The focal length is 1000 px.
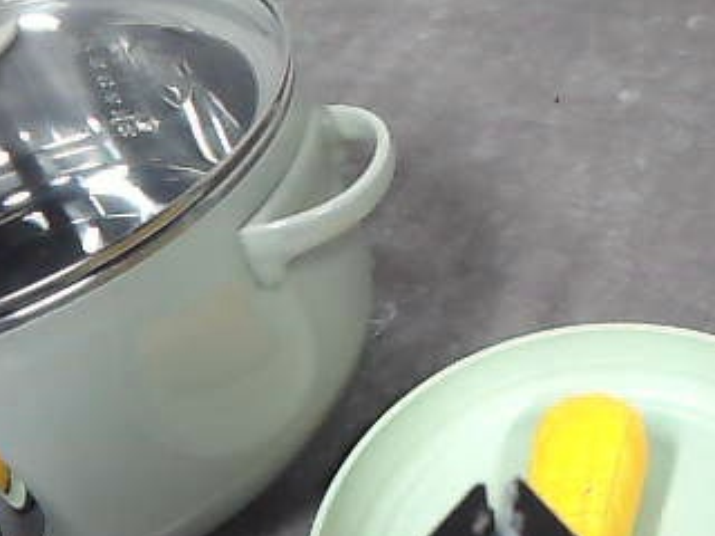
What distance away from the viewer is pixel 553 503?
1.037 feet

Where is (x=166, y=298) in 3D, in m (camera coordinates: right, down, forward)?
(-0.056, 0.009, 0.310)

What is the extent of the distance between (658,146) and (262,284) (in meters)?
0.263

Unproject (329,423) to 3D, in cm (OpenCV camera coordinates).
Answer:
(-1.1, 6.4, 41.8)

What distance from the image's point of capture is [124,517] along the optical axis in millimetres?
335

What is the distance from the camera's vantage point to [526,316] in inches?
17.26

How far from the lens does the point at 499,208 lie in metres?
0.499

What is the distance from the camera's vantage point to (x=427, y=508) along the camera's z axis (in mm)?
368

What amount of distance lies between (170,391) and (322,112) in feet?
0.374

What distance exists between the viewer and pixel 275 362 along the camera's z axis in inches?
13.75

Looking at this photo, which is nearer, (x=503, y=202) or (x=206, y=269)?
(x=206, y=269)

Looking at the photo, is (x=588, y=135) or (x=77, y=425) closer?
(x=77, y=425)

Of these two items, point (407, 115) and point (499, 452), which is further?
point (407, 115)

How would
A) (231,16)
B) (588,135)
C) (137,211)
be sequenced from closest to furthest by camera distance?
1. (231,16)
2. (137,211)
3. (588,135)

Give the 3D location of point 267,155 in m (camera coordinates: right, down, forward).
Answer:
(-0.029, -0.036, 0.335)

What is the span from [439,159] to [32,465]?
0.293 metres

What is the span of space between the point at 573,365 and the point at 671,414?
43 millimetres

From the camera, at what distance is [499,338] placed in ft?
1.415

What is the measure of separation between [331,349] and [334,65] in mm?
309

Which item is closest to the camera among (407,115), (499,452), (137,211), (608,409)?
(608,409)

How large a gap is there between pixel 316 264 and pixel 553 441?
0.101m

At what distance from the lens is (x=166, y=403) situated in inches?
12.75

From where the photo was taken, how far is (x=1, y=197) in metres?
0.460
